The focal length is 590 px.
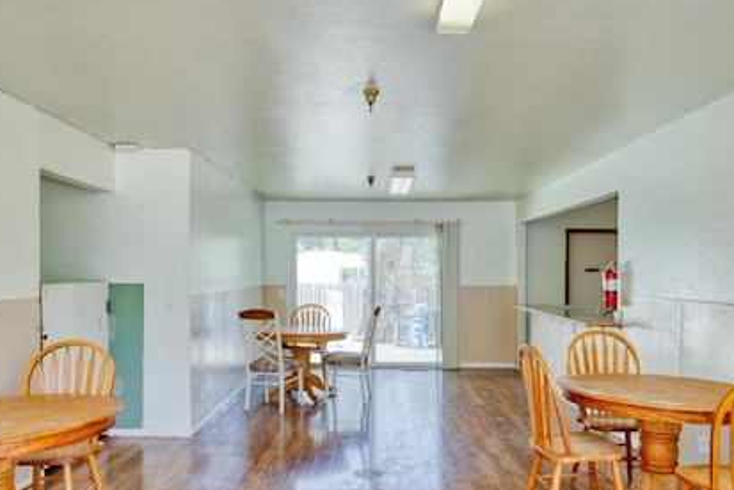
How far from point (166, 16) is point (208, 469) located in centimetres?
282

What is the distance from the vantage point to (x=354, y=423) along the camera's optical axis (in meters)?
5.07

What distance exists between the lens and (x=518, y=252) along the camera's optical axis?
7.92 m

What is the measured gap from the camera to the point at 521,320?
7800mm

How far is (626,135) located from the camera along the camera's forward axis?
172 inches

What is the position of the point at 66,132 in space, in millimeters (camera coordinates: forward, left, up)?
(4014, 2002, 745)

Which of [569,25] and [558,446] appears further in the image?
[558,446]

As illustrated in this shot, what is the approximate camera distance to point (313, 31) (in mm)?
2484

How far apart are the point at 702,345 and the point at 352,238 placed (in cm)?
514

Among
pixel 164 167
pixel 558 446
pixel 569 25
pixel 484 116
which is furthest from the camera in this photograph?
pixel 164 167

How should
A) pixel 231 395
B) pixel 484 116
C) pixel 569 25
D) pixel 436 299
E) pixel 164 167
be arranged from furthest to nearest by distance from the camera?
pixel 436 299 > pixel 231 395 > pixel 164 167 > pixel 484 116 > pixel 569 25

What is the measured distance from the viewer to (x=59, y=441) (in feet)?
7.27

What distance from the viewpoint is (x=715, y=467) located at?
2.32 m

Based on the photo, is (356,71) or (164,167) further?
(164,167)

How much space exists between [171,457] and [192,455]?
0.15m

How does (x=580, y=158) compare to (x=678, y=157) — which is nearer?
(x=678, y=157)

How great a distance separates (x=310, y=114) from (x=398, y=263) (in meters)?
4.52

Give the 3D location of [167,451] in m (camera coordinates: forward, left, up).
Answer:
(4.26, 1.46, -1.53)

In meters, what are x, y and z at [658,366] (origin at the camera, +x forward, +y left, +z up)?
(4.02, -2.02, -0.85)

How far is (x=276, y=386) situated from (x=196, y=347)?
1656mm

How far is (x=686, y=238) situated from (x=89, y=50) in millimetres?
3554

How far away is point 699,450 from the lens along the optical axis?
345 centimetres

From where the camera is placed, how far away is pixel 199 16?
2.37 meters
